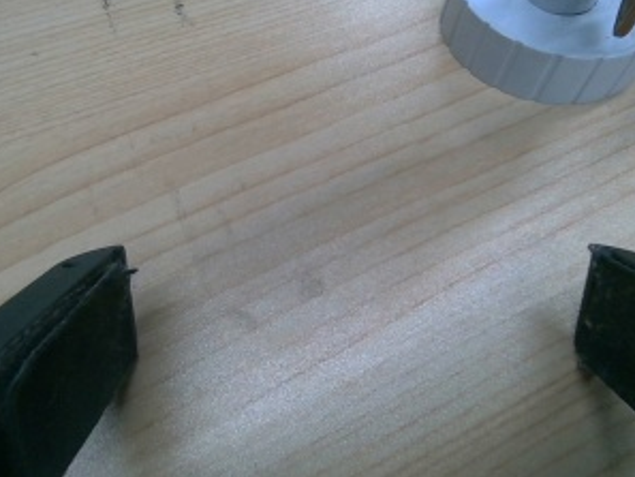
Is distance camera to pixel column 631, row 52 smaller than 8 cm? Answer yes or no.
No.
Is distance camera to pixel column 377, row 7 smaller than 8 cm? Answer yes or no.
No.
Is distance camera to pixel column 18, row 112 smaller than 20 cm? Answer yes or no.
Yes.
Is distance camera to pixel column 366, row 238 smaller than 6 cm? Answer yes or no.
No.
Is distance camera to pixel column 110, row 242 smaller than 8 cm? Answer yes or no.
No.
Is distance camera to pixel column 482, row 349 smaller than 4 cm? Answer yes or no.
No.
